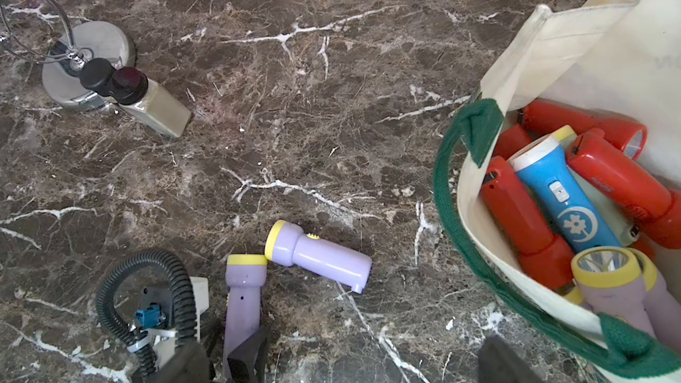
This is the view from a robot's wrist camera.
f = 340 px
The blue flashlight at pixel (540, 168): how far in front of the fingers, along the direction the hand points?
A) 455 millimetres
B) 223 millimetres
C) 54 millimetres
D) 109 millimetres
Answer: B
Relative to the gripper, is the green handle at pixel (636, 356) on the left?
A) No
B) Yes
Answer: A
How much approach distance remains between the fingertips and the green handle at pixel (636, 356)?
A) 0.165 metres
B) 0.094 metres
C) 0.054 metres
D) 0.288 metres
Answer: C
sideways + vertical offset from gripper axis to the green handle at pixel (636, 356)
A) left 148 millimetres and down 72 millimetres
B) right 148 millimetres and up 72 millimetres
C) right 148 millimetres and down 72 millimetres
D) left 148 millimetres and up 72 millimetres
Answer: C
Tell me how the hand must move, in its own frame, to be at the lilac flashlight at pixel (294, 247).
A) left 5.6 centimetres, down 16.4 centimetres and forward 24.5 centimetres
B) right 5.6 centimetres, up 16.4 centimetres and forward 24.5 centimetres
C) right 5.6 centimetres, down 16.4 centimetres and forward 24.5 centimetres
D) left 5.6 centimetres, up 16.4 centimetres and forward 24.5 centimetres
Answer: A
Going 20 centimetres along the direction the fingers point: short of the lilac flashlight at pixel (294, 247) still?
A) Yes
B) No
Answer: A
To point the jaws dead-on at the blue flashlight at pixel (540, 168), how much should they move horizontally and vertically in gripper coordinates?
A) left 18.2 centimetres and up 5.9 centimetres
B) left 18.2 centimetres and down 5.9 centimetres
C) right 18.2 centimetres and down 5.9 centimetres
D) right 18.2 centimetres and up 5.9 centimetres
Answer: C
